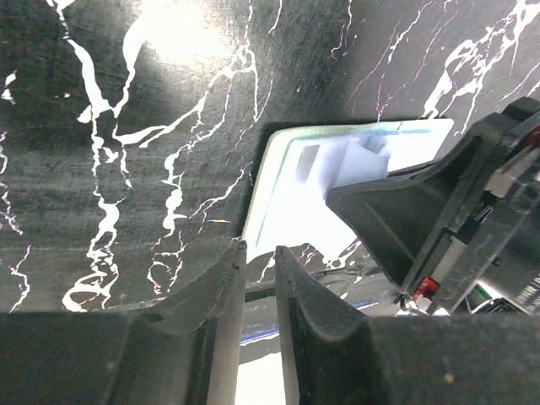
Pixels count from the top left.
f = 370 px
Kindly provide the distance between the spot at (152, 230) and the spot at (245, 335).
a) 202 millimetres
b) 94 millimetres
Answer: a
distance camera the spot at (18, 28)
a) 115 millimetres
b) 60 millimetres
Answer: a
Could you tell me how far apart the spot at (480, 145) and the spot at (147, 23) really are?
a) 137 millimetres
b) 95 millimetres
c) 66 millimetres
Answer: a
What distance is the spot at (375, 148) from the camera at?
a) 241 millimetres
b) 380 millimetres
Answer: a
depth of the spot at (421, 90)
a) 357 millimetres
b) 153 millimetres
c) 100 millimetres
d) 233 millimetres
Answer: d
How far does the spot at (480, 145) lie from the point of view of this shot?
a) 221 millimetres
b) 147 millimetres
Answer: b
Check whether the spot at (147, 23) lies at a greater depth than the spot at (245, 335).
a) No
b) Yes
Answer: a
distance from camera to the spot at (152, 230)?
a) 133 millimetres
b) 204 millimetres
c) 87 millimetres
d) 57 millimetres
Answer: b
